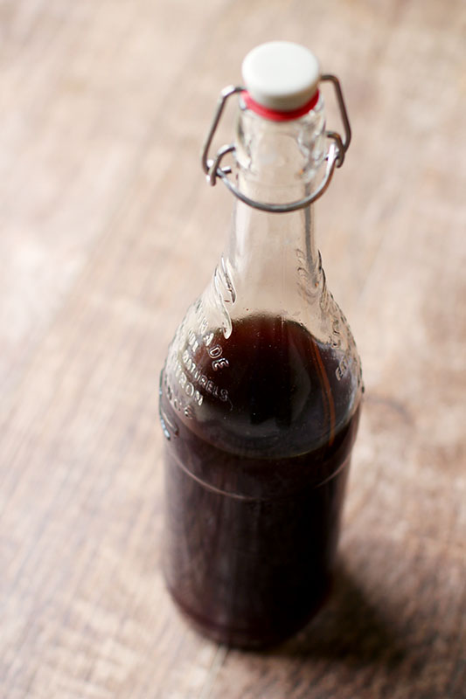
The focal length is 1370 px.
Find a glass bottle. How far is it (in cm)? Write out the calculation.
Pixel: (260, 401)
Opposite edges: (243, 646), (274, 43)
Size in the image = √((274 − 243)² + (646 − 43)²) = 604 px
Physical size ≈ 27.9 cm
Depth = focal length × physical size ÷ size in the image = 1370 × 27.9 ÷ 604 = 63.3 cm
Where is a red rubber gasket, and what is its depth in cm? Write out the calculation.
Pixel: (276, 113)
Opposite edges: (247, 107), (312, 108)
Size in the image = √((312 − 247)² + (108 − 107)²) = 65 px
Physical size ≈ 2.4 cm
Depth = focal length × physical size ÷ size in the image = 1370 × 2.4 ÷ 65 = 50.6 cm
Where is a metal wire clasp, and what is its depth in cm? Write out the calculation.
Pixel: (330, 155)
Opposite edges: (203, 164), (348, 143)
Size in the image = √((348 − 203)² + (164 − 143)²) = 147 px
Physical size ≈ 5.9 cm
Depth = focal length × physical size ÷ size in the image = 1370 × 5.9 ÷ 147 = 55.0 cm
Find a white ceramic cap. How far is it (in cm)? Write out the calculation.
Pixel: (281, 75)
Opposite edges: (242, 67), (317, 82)
Size in the image = √((317 − 242)² + (82 − 67)²) = 76 px
Physical size ≈ 2.8 cm
Depth = focal length × physical size ÷ size in the image = 1370 × 2.8 ÷ 76 = 50.5 cm
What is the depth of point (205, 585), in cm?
72.2
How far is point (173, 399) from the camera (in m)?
0.647
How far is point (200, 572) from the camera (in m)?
0.714
